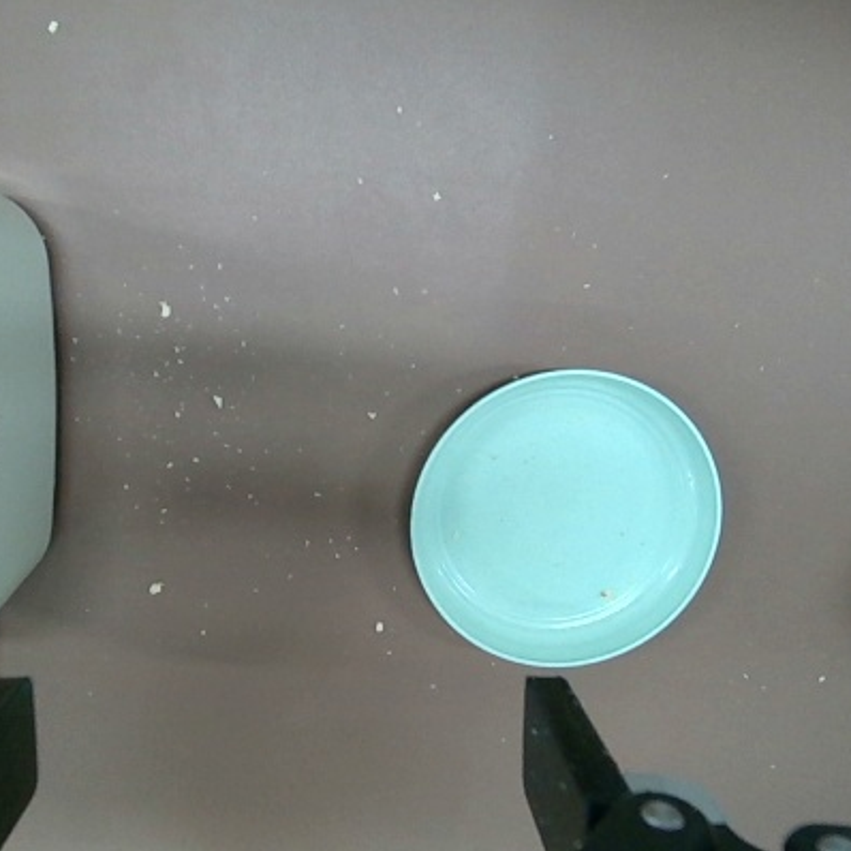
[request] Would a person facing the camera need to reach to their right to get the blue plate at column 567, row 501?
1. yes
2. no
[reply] 2
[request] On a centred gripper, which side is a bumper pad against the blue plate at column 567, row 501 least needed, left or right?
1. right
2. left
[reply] 2
